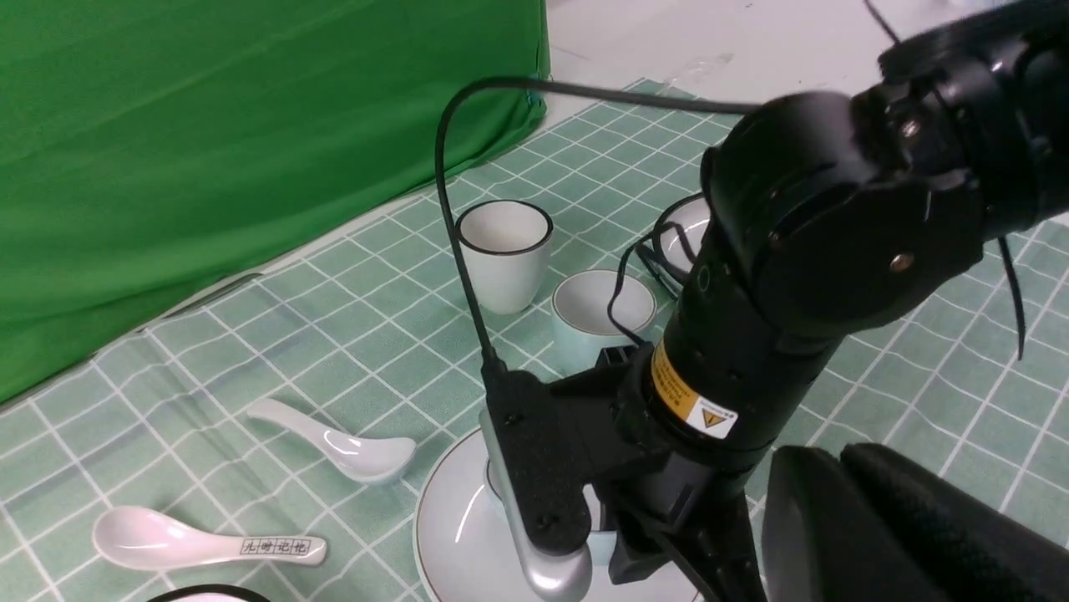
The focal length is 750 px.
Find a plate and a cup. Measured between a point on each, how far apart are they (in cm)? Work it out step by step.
Plate: at (462, 540), depth ≈ 45.8 cm
Cup: at (503, 228), depth ≈ 61.4 cm
Gap across the image ≈ 20.7 cm
Depth gap = 61.4 - 45.8 = 15.6 cm
Distance = sqrt(gap across the image^2 + depth gap^2) = sqrt(20.7^2 + 15.6^2) = 25.9 cm
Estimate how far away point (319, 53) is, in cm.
64.7
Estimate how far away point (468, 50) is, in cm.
77.1
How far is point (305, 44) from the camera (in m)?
0.633
